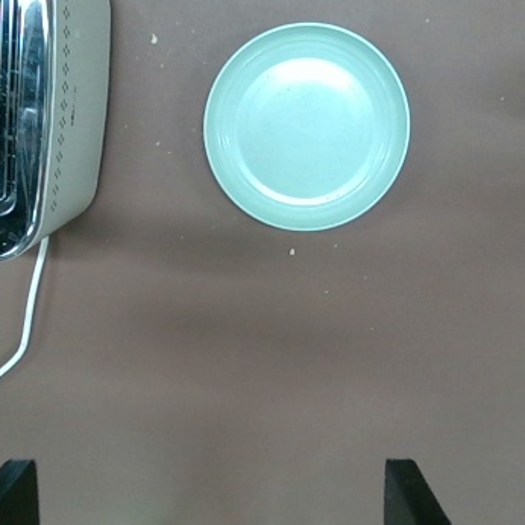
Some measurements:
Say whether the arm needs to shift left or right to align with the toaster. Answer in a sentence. The toaster lies to the gripper's left.
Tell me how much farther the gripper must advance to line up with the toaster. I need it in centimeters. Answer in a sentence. Looking down the gripper's axis, the fingertips are behind the toaster by 25.1 centimeters.
